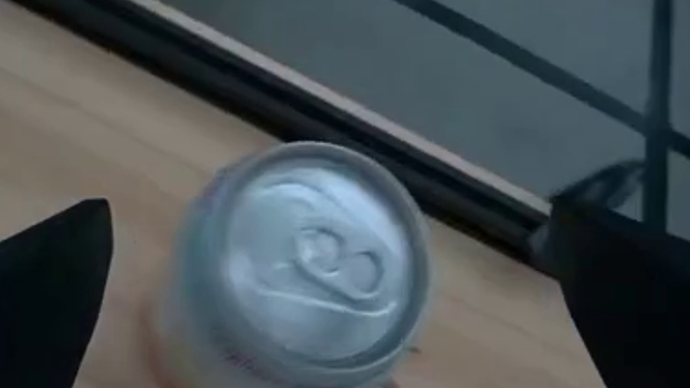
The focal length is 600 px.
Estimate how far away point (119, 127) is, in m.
0.269
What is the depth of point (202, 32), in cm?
29.2
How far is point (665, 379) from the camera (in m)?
0.077
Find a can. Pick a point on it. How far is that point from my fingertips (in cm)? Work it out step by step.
Where the fingertips would meet: pixel (324, 219), depth ≈ 10.9 cm
Can: pixel (286, 317), depth ≈ 12.8 cm
Forward = object depth − fingertip depth = 12.8 − 10.9 = 1.9 cm
Right of the fingertips ≈ -0.6 cm
Down from the fingertips ≈ 2.4 cm
Distance = √(forward² + right² + down²) = √(1.9² + (-0.6)² + 2.4²) = 3.1 cm
